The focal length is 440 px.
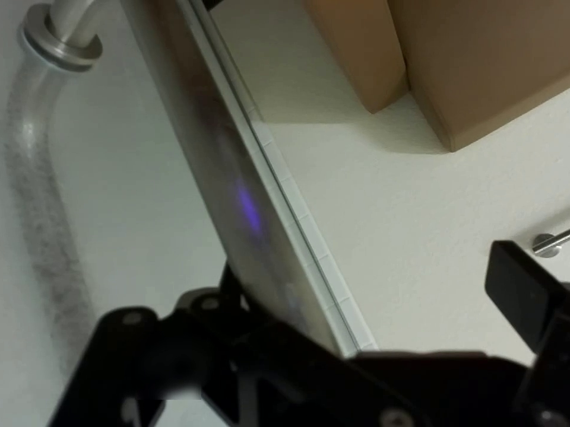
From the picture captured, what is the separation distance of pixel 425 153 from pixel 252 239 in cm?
95.1

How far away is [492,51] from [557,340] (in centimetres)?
81.2

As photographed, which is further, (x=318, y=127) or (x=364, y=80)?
(x=318, y=127)

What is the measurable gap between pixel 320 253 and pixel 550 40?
631 millimetres

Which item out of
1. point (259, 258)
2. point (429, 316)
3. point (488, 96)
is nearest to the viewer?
point (259, 258)

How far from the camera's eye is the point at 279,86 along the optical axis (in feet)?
3.741

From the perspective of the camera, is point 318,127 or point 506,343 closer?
point 506,343

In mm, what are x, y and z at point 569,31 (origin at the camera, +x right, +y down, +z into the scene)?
(484, -310, 739)

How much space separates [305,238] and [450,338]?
40.2cm

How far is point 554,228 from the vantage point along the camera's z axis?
0.904 metres

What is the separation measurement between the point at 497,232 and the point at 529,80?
0.325 m

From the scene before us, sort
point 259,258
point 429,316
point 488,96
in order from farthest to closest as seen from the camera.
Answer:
point 429,316
point 488,96
point 259,258

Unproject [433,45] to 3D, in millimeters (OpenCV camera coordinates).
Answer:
(270, -307, 795)

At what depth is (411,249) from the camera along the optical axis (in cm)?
99.7

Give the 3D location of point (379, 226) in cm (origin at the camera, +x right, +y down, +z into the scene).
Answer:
(22.4, 3.2, 102.6)

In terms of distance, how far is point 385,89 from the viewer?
94.4 centimetres

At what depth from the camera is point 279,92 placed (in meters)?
1.139

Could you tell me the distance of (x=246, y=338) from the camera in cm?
9.4

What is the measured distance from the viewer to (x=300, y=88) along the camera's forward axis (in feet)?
3.674

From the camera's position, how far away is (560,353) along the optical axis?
8.8 centimetres

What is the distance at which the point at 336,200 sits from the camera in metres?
1.066

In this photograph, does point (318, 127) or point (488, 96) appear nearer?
point (488, 96)

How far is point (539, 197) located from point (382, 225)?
33.4 centimetres
